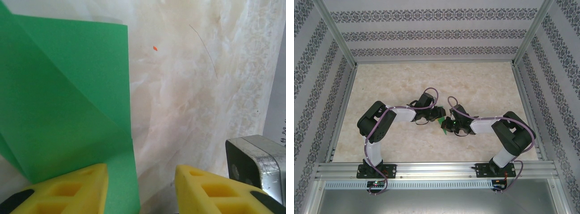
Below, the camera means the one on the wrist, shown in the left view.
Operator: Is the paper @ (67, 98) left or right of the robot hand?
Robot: Confirmed: left.
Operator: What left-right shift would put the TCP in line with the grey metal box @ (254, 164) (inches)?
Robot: About 2.2 in to the right, I think.
